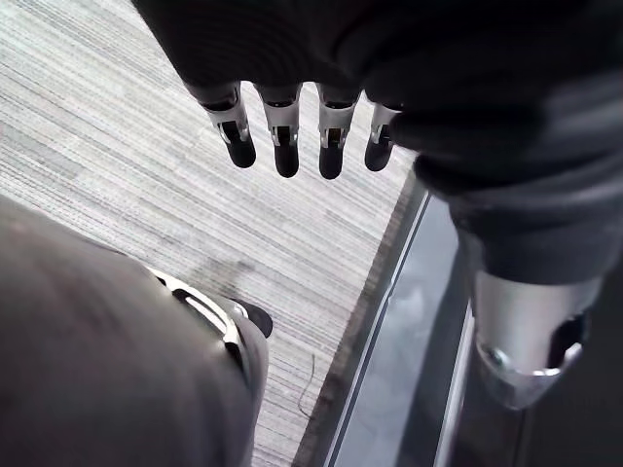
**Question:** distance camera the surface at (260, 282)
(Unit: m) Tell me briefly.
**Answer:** Roughly 0.570 m.

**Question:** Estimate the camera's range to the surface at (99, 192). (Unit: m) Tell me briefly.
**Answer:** 0.516 m or so.

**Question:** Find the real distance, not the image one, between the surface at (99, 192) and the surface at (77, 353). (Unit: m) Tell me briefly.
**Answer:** The distance is about 0.542 m.

